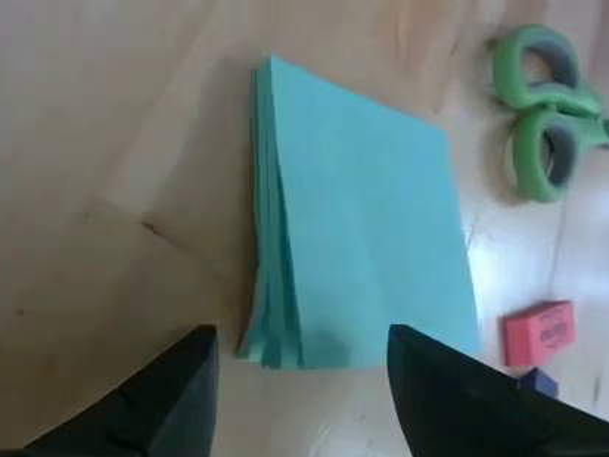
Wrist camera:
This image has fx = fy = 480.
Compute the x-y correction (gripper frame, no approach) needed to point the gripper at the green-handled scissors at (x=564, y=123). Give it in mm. 119 mm to the right, 39 mm up
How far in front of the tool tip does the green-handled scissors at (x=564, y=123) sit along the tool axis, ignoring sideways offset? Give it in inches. 4.8 in
